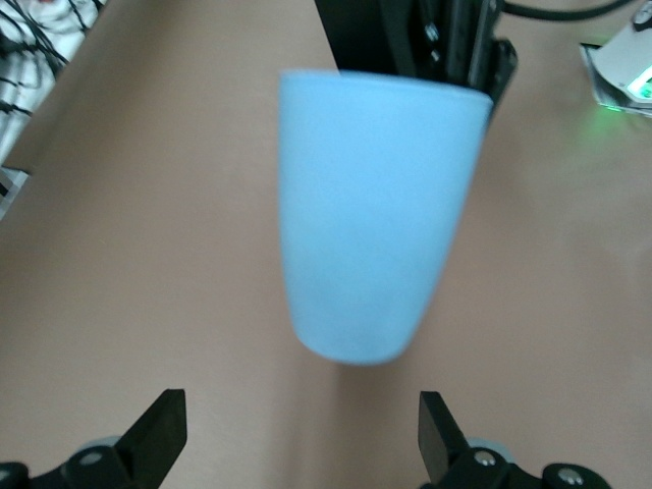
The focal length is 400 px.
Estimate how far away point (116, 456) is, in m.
0.106
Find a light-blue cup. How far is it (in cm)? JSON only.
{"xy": [379, 150], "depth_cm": 16.2}
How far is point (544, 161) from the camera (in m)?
0.653
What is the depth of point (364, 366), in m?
0.456
